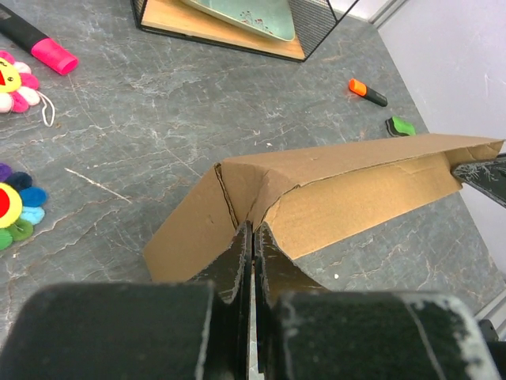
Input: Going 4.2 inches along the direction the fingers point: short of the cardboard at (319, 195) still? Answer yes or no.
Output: no
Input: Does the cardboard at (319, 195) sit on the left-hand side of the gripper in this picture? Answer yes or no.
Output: no
